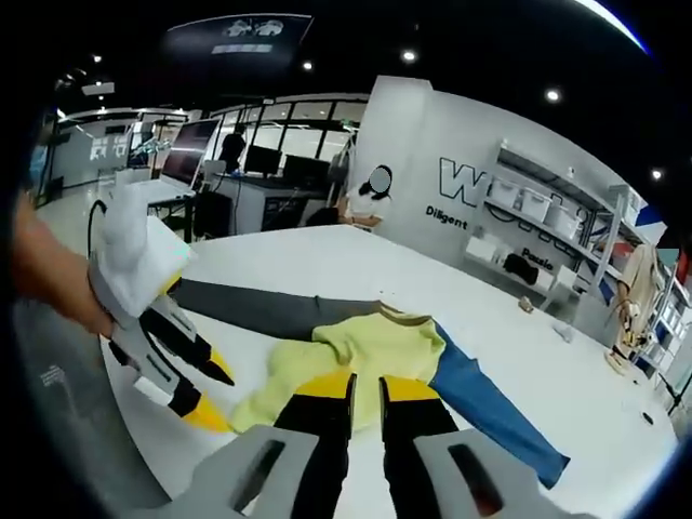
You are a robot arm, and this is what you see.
Query: How much distance lies between the surface at [489, 374] and the surface at [370, 185], point to point?
Result: About 2.05 metres.
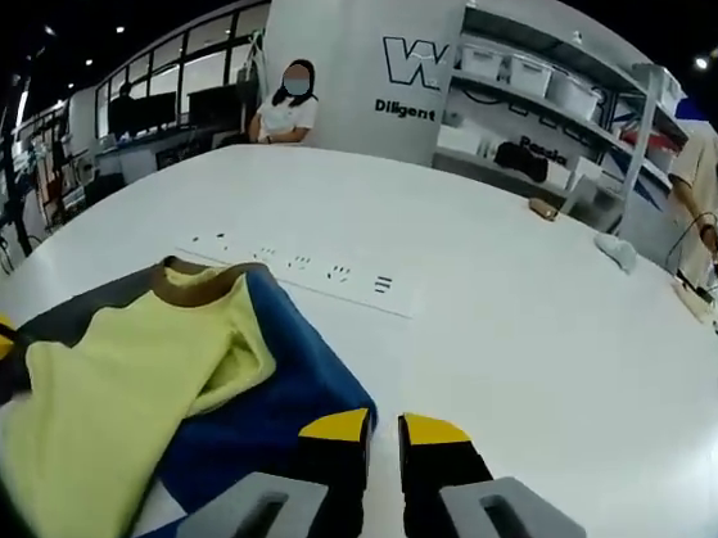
Query: How much distance lies between the surface at [382, 130] and the surface at [414, 120], point to point?
Result: About 0.30 metres.
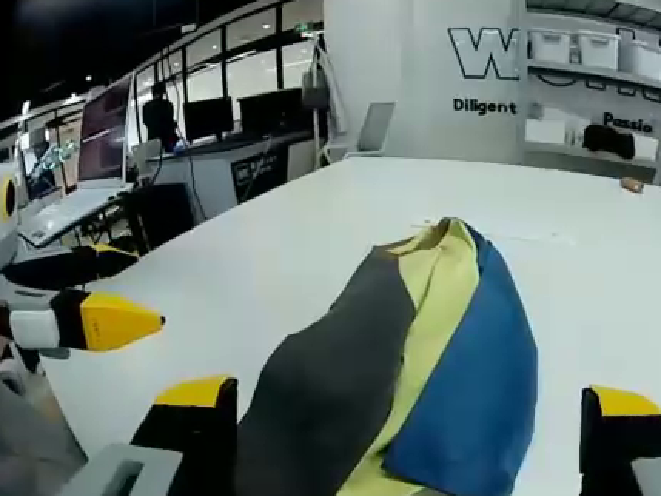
Query: How much distance lies between the surface at [164, 102] and the surface at [133, 264], point to point?
Result: About 3.62 metres.
